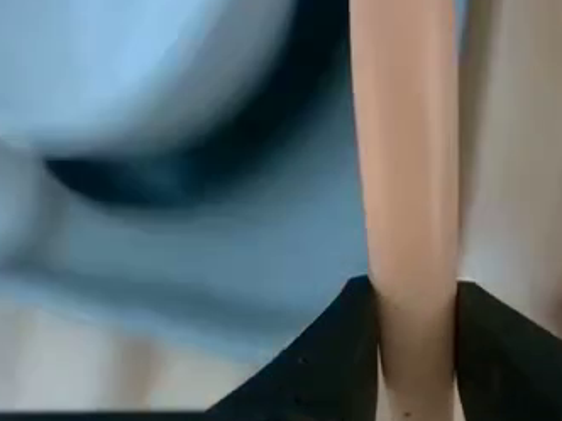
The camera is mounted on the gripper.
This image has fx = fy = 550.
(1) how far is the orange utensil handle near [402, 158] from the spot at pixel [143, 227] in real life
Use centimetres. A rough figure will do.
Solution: 21 centimetres.
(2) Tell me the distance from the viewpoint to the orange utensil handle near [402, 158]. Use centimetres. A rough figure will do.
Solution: 9 centimetres.
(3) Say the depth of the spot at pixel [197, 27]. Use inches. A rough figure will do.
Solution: 7 inches.
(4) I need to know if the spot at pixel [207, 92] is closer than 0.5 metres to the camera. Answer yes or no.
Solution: Yes.
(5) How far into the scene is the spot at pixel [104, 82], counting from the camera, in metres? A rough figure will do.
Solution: 0.27 metres.
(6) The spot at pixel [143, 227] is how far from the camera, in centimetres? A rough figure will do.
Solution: 28 centimetres.
